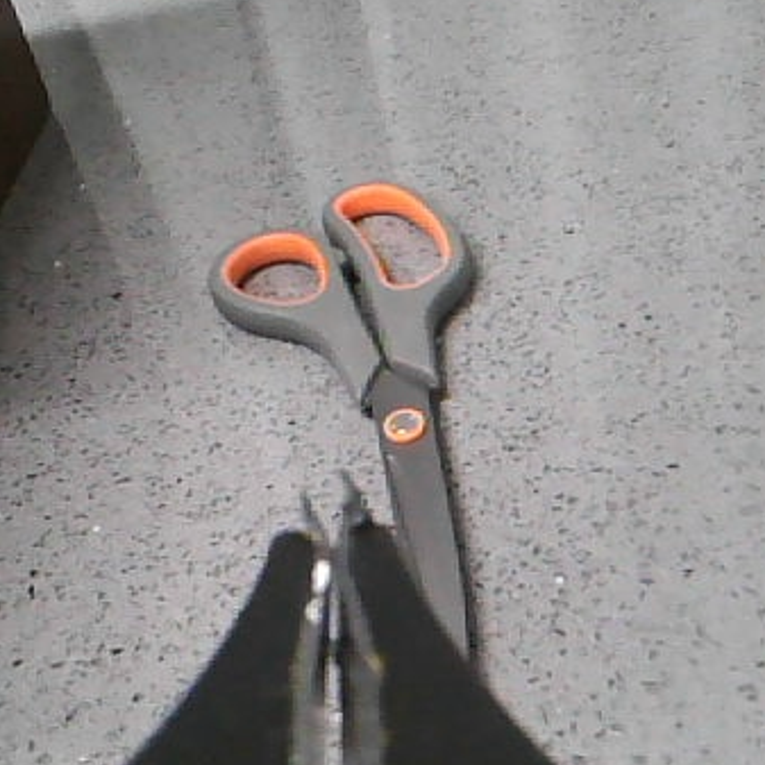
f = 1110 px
Measured left/right from the fingertips, the scissors at (377,328) sits 0.6 inches to the right.
Only counting the approach direction, the scissors at (377,328) is forward of the fingertip plane by 7.6 inches.
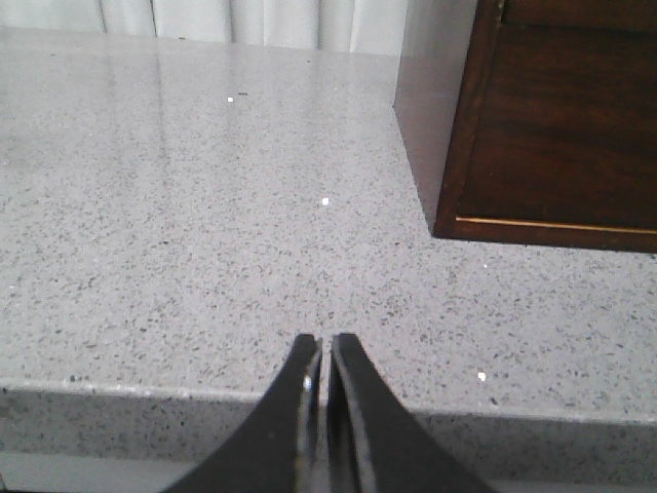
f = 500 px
Measured left/right from the fingertips, the drawer at (606,17) sits 5.1 inches to the right.
Only counting the approach direction, the drawer at (606,17) is forward of the fingertip plane by 6.0 inches.
